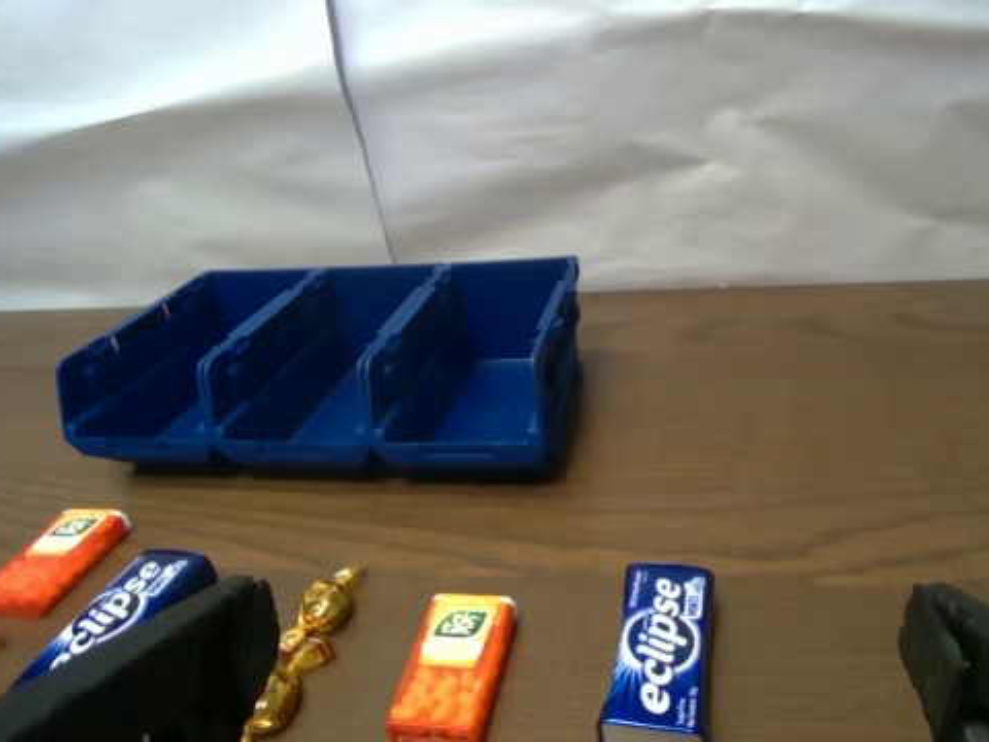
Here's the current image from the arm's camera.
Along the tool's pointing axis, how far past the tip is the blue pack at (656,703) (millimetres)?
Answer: 85mm more.
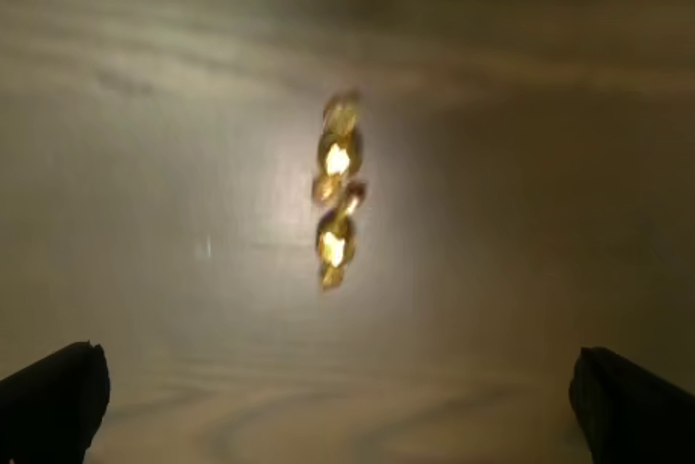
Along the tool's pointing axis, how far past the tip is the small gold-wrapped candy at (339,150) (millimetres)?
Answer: 159mm more.
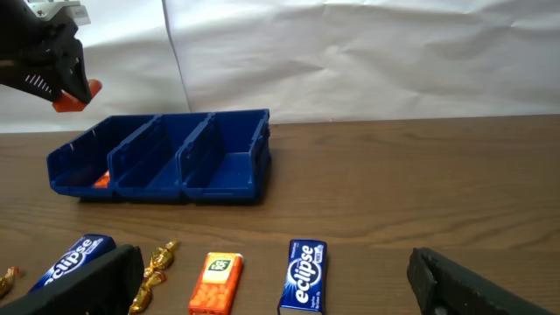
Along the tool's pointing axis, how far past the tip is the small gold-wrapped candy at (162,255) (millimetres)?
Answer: 152mm more.
